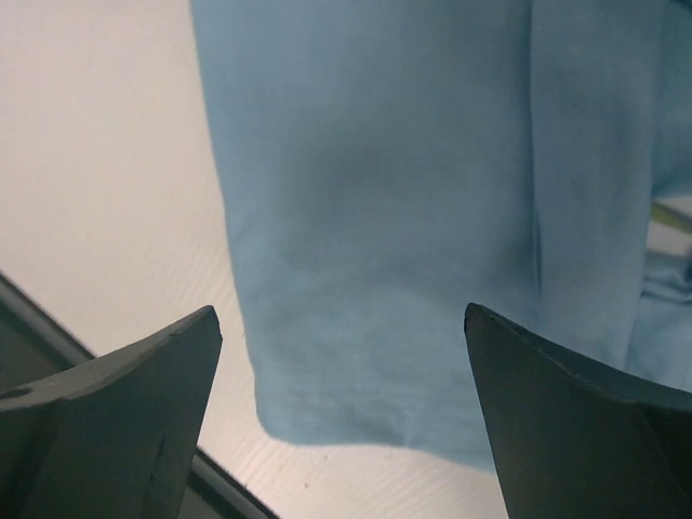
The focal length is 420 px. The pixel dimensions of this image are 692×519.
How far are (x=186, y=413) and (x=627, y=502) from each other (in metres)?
0.103

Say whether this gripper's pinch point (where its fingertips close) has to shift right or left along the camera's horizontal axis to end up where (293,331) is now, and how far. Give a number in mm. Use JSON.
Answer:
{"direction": "left", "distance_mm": 26}

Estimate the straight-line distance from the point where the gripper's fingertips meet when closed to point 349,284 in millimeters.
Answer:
46

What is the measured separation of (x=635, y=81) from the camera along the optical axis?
0.134 m

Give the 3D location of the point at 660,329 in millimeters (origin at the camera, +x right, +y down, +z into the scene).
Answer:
(116, 24, 154)

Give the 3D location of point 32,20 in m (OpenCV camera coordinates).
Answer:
(-0.154, -0.120, 0.205)

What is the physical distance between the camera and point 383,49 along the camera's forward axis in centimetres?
15.6

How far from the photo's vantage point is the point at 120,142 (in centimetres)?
21.2

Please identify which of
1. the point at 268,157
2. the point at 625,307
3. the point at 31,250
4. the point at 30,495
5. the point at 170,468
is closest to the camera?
the point at 30,495

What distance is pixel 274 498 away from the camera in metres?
0.265

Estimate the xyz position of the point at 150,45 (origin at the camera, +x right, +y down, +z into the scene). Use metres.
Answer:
(-0.088, -0.099, 0.188)

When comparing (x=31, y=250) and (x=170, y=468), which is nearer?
(x=170, y=468)

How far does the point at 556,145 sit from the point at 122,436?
6.06 inches

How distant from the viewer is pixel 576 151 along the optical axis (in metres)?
0.145

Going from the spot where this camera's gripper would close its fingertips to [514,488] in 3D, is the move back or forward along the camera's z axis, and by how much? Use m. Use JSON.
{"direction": "back", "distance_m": 0.041}

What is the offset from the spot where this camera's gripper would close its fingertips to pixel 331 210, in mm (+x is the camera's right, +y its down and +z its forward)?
(-6, -42, 36)

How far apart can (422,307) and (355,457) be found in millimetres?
102

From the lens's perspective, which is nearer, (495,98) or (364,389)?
(495,98)

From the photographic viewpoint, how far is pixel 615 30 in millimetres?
131

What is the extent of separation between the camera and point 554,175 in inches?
5.90

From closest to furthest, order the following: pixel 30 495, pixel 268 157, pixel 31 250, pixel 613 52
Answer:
pixel 30 495 → pixel 613 52 → pixel 268 157 → pixel 31 250

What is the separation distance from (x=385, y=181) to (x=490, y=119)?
0.046m

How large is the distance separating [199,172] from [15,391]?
0.142m

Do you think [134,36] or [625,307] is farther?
[134,36]

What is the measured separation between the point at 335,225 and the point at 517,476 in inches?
4.65

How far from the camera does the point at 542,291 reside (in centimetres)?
16.4

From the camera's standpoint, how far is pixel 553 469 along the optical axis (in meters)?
0.088
